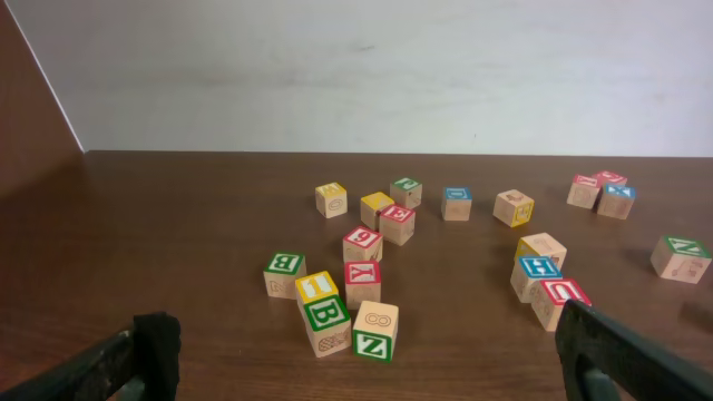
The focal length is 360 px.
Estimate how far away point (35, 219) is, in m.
0.461
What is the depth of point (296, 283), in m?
0.308
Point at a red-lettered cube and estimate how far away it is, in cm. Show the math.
Location: (362, 274)
Opposite edges: (345, 285), (380, 285)
Apparent span = 380 - 345 = 35 px
Real span ≈ 2.9 cm
Depth = focal length * real span / apparent span = 360 * 2.9 / 35 = 29.8 cm
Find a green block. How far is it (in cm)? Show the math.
Location: (372, 344)
Opposite edges: (353, 342), (393, 350)
Apparent span = sqrt((393 - 353)^2 + (350 - 342)^2) = 41 px
Real span ≈ 3.0 cm
Depth = focal length * real span / apparent span = 360 * 3.0 / 41 = 26.3 cm
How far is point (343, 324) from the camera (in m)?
0.271
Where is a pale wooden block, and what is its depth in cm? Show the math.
Location: (377, 318)
Opposite edges: (370, 356), (380, 303)
Apparent span = sqrt((380 - 370)^2 + (356 - 303)^2) = 54 px
Real span ≈ 4.0 cm
Depth = focal length * real span / apparent span = 360 * 4.0 / 54 = 26.7 cm
